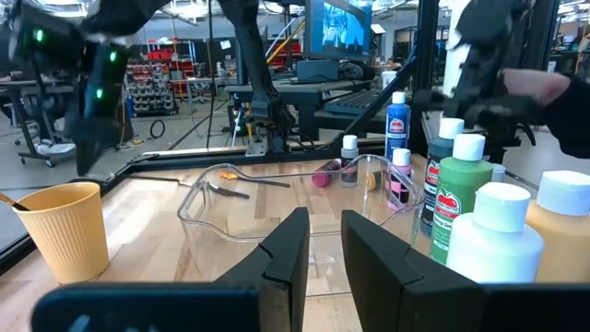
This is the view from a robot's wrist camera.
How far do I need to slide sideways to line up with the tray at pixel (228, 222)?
9.9cm to the left
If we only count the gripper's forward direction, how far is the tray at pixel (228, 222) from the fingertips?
About 23.5cm
